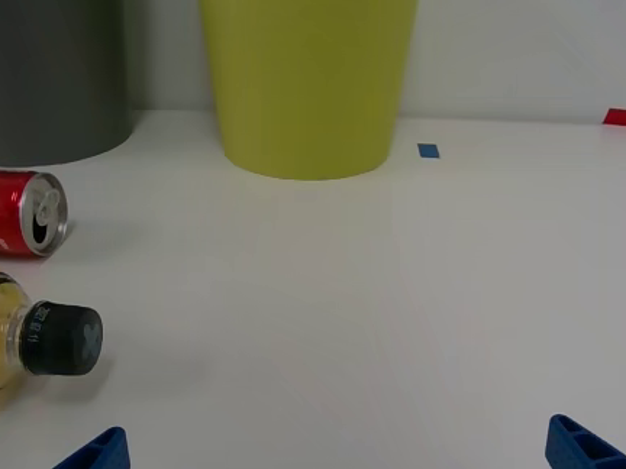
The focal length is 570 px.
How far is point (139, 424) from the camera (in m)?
0.251
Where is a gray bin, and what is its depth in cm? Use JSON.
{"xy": [58, 64], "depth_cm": 45.1}
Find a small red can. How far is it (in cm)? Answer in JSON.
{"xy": [22, 212], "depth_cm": 33.3}
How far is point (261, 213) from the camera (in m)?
0.425
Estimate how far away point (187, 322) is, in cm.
31.2
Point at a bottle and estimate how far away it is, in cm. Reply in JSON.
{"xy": [21, 335], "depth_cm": 23.2}
